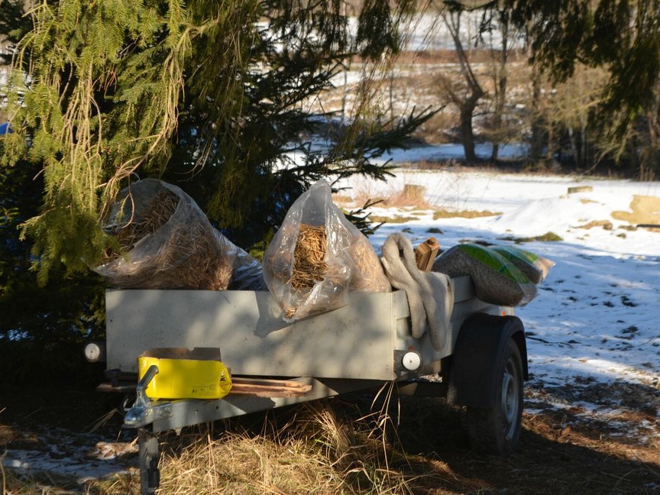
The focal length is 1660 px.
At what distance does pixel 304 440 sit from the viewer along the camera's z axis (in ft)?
30.0

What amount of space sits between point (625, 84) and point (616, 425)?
2391 mm

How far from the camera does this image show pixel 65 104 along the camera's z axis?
28.0 feet

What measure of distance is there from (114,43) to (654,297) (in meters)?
12.4

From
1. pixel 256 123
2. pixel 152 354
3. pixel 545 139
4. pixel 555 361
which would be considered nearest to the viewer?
pixel 152 354

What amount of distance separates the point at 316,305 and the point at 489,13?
6701 mm

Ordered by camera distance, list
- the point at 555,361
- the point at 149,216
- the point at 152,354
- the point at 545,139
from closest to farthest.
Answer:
the point at 152,354, the point at 149,216, the point at 555,361, the point at 545,139

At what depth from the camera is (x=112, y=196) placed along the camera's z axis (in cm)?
810

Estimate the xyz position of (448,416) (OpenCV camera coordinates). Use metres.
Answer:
(0.78, 1.12, 10.94)

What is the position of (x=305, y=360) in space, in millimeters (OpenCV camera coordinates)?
(-116, 525, 7719)

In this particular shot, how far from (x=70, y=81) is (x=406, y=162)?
207 feet

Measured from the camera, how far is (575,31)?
1208cm

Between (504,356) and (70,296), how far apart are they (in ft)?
10.6

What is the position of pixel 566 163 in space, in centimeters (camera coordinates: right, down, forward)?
(1048, -374, 7335)

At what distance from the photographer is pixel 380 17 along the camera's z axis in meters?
11.2

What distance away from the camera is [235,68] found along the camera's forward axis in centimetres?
941

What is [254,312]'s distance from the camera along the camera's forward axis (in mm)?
7786

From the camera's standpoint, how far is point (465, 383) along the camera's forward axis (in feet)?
28.8

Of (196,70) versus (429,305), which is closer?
(429,305)

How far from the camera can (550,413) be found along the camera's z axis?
36.8 ft

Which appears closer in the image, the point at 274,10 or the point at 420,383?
the point at 420,383

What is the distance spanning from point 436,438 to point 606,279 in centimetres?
1195

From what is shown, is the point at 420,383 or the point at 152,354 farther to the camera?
the point at 420,383
